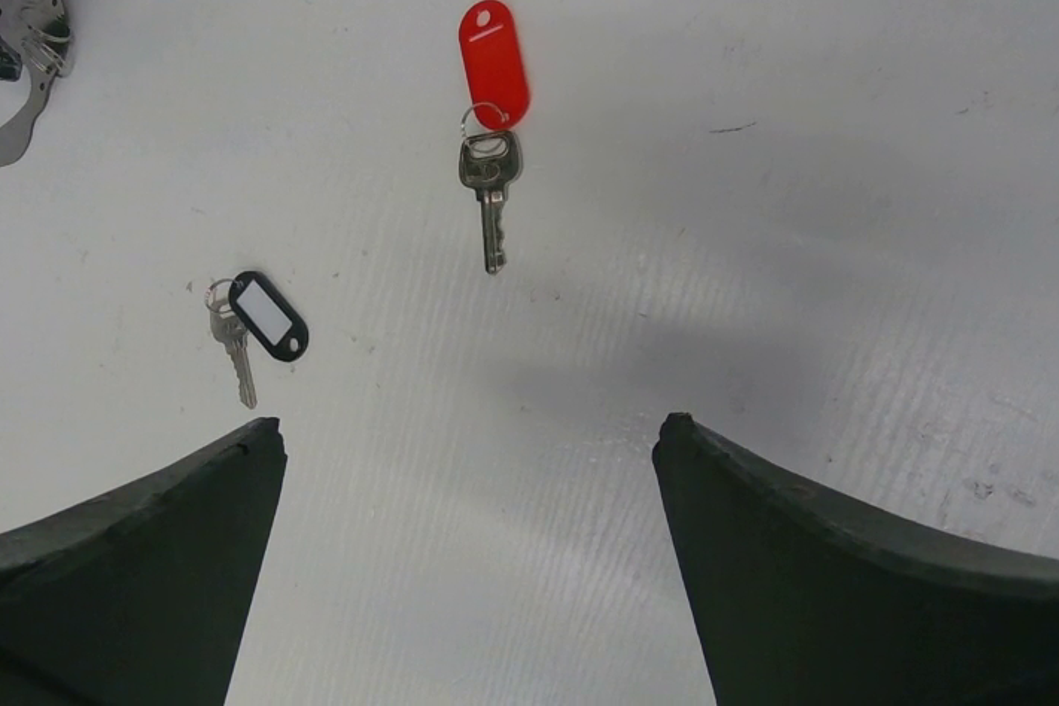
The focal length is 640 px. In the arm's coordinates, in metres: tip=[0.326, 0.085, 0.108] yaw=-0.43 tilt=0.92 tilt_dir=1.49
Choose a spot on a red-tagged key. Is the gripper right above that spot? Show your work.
Red-tagged key: pixel (489, 32)
Going straight down, the gripper lands at: (578, 393)
Offset right in the image ≈ -0.032 m
Offset up in the image ≈ 0.135 m
Image right, in the arm's axes = (cos(yaw), sin(yaw)) = (cos(-0.43), sin(-0.43)) = (0.909, -0.417)
Image up, in the arm's axes = (-sin(yaw), cos(yaw)) = (0.417, 0.909)
Move = offset right × image right + offset up × image up = -0.032 × (0.909, -0.417) + 0.135 × (0.417, 0.909) = (0.027, 0.136) m
New position = tip + move = (0.326, 0.085) + (0.027, 0.136) = (0.353, 0.221) m
Length of the move = √(0.027² + 0.136²) = 0.139 m
Lined up (within 0.02 m)? 0.139 ≥ 0.02, so no
